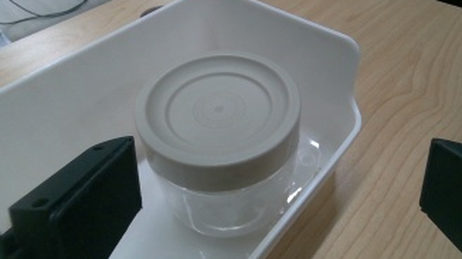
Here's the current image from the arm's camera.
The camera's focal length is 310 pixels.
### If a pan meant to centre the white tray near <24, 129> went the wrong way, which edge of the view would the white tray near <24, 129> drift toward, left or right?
left

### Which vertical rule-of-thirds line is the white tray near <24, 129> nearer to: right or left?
left

